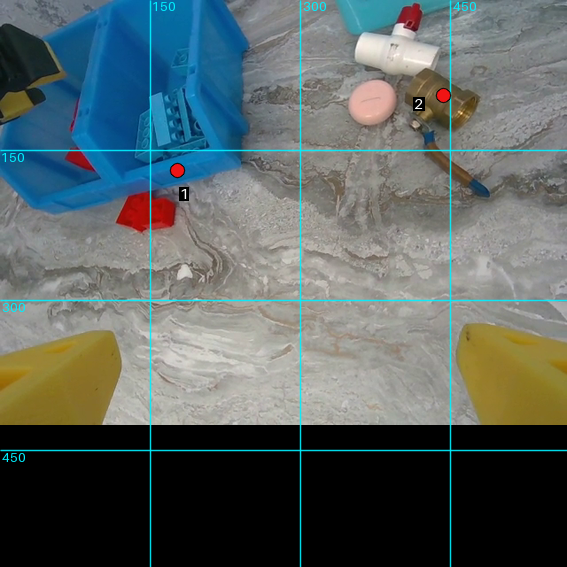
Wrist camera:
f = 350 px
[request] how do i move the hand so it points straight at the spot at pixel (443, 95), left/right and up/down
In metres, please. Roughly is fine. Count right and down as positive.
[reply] (0.14, -0.04)
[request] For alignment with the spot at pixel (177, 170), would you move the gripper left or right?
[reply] left
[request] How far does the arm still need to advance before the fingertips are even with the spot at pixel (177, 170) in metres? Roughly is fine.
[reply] 0.30
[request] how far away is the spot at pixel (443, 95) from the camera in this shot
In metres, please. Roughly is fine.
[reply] 0.31
